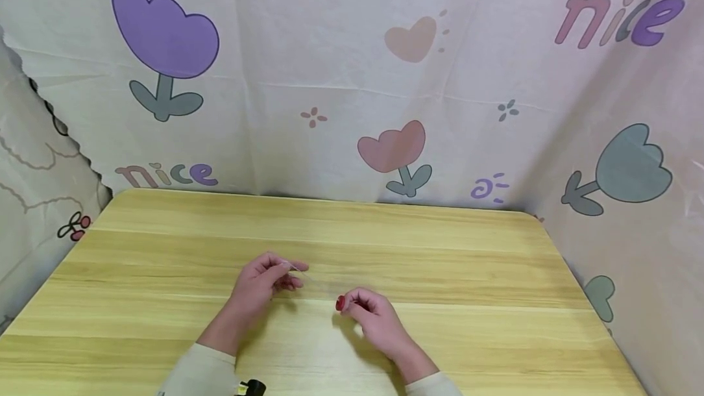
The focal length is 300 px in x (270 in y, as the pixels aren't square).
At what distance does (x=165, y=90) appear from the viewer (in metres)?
0.521

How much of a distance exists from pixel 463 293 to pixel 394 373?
0.216 metres

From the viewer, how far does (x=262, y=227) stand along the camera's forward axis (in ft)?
2.068

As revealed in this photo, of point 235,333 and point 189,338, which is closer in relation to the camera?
point 235,333

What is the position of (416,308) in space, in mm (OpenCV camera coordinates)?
(117, 222, 537)

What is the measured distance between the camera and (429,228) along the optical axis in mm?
694

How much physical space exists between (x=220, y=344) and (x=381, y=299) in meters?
0.238

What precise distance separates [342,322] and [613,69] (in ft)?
2.194

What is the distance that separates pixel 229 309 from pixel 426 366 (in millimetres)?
283

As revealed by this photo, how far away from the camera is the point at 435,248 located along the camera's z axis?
0.646 m

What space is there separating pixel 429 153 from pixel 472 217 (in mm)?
225

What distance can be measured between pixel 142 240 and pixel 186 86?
335 mm

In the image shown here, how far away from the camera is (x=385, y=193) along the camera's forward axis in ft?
2.420

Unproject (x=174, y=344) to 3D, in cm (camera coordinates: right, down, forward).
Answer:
(-27.0, 24.8, 44.5)

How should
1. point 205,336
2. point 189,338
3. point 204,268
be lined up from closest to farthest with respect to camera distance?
point 205,336
point 189,338
point 204,268

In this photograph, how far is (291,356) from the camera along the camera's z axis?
457 mm

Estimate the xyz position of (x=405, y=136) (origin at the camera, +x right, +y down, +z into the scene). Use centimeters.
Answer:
(11.0, -14.0, 61.9)

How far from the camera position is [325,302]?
0.524m

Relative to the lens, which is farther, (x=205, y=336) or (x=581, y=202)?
(x=581, y=202)

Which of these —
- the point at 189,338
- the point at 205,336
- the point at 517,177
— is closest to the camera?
the point at 205,336

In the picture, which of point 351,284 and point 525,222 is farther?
point 525,222

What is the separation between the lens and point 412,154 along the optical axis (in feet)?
2.175

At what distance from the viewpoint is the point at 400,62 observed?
51.3 centimetres
